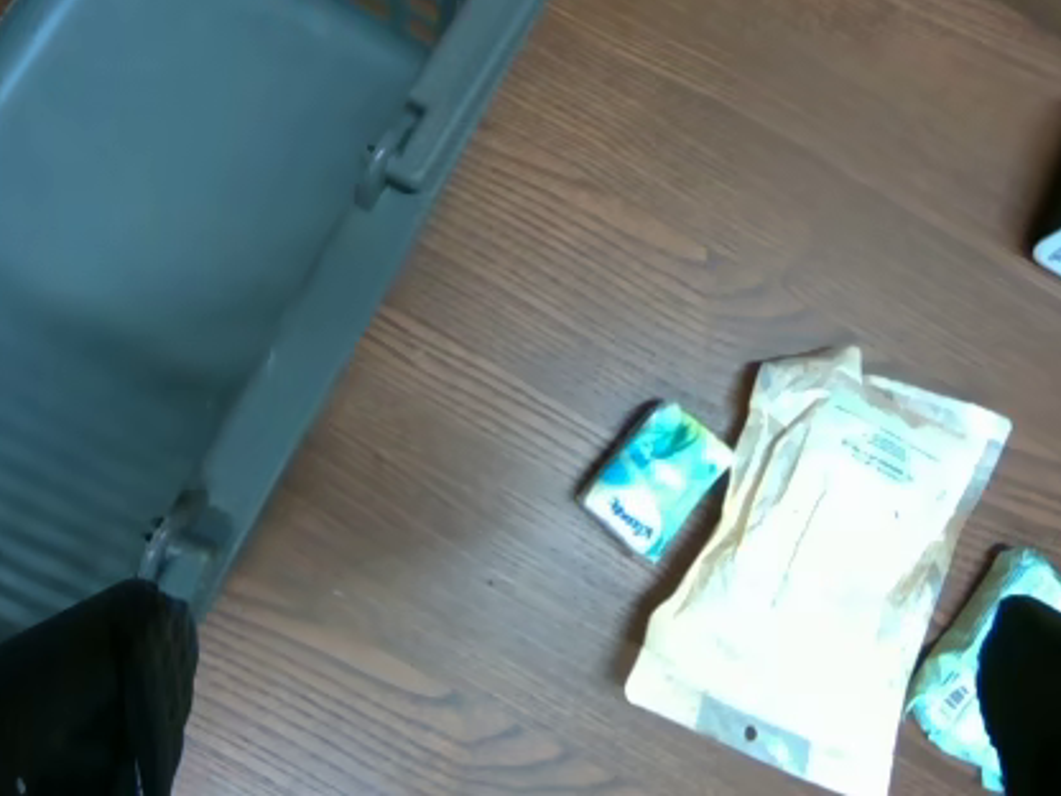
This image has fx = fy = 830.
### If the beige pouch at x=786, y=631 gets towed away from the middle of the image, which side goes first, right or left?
Right

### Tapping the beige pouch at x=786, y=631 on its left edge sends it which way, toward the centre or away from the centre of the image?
Away from the centre

